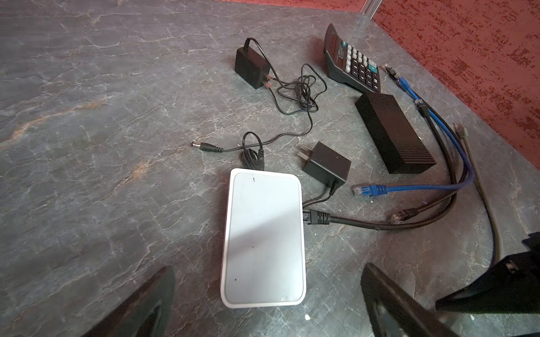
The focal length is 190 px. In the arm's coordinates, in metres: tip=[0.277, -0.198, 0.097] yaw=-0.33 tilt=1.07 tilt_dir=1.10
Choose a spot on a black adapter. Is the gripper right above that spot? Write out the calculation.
Black adapter: at (252, 66)
Spot straight below the gripper: (244, 286)
Error right in the picture ≈ -0.008 m (as if seen from straight overhead; perspective puts the point's pixel right of the landing spot)
Error up in the picture ≈ 0.263 m
Picture right, in the arm's axes = (cos(yaw), sin(yaw)) = (cos(-0.33), sin(-0.33)) = (0.946, -0.324)
Picture up, in the arm's axes = (-sin(yaw), cos(yaw)) = (0.324, 0.946)
Move = error right × picture right + error up × picture up = -0.008 × (0.946, -0.324) + 0.263 × (0.324, 0.946) = (0.078, 0.251) m
New position = tip + move = (0.277, -0.198) + (0.078, 0.251) = (0.355, 0.053) m
Distance to move = √(0.078² + 0.251²) = 0.263 m
Lined up (within 0.02 m)? 0.263 ≥ 0.02, so no
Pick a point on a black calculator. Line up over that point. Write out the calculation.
Black calculator: at (353, 70)
Spot straight below the gripper: (244, 286)
Error right in the picture ≈ 0.189 m
Error up in the picture ≈ 0.337 m
Picture right, in the arm's axes = (cos(yaw), sin(yaw)) = (cos(-0.33), sin(-0.33)) = (0.946, -0.324)
Picture up, in the arm's axes = (-sin(yaw), cos(yaw)) = (0.324, 0.946)
Move = error right × picture right + error up × picture up = 0.189 × (0.946, -0.324) + 0.337 × (0.324, 0.946) = (0.288, 0.258) m
New position = tip + move = (0.277, -0.198) + (0.288, 0.258) = (0.565, 0.060) m
Distance to move = √(0.288² + 0.258²) = 0.387 m
Lined up already (within 0.02 m)? 0.387 ≥ 0.02, so no
